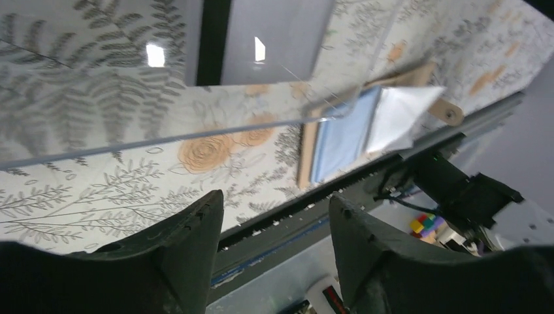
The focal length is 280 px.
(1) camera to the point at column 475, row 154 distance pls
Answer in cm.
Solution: About 66.5 cm.
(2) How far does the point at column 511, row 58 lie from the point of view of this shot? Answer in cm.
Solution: About 40.4 cm.
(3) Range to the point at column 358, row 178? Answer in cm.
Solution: About 38.6 cm.
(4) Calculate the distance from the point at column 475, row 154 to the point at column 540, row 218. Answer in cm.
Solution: About 37.6 cm.
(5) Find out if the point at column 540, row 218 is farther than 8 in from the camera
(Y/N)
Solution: Y.
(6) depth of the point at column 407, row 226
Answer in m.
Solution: About 0.789 m.
